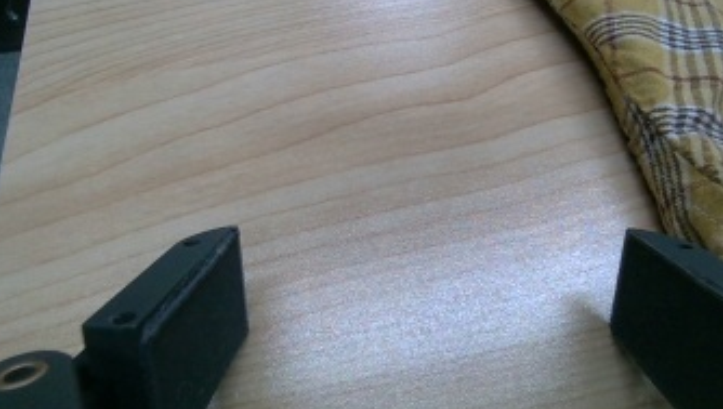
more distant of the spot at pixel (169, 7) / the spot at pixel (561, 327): spot at pixel (169, 7)
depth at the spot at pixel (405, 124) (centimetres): 13.0
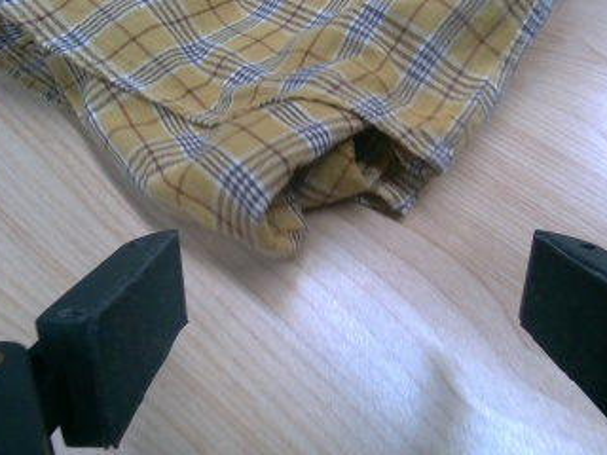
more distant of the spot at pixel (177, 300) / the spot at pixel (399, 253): spot at pixel (399, 253)
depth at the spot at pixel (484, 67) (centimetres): 17.4
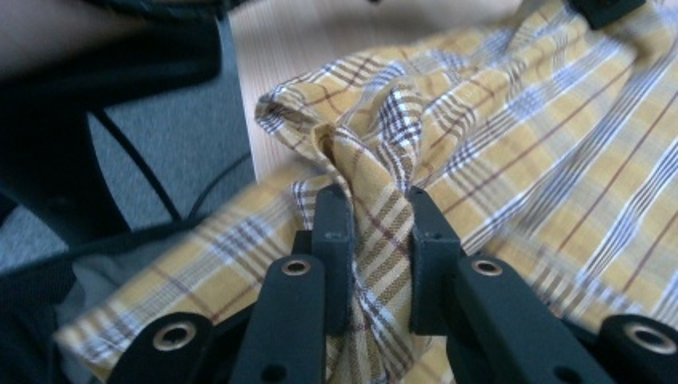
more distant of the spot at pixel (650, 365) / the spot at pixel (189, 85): spot at pixel (189, 85)
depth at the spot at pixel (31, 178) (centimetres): 28.2
